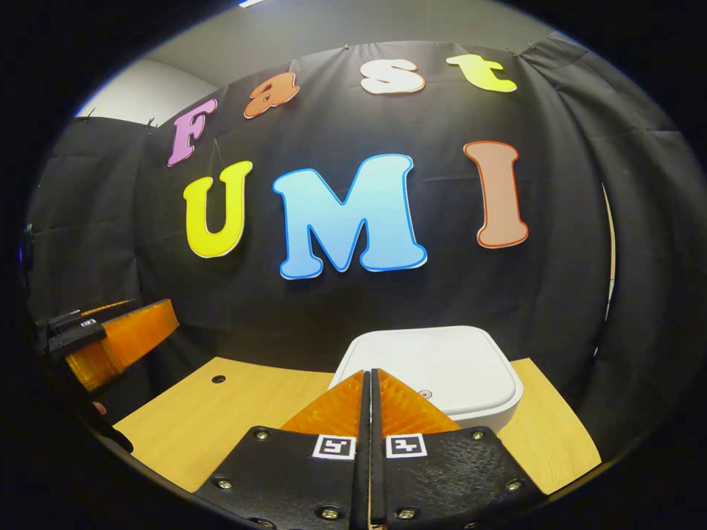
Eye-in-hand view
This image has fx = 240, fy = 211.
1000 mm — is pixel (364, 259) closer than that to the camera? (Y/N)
Y
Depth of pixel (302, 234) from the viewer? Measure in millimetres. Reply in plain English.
Pixel (302, 234) sits 548 mm from the camera.
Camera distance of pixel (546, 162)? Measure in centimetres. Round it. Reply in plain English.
The distance from the camera to pixel (546, 162) is 41 cm.
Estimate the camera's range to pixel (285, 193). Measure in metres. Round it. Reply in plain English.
Pixel (285, 193) sits 0.55 m from the camera.
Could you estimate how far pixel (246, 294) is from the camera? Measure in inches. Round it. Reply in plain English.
Pixel (246, 294) lies at roughly 24 in from the camera.
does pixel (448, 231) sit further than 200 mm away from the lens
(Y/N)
Y
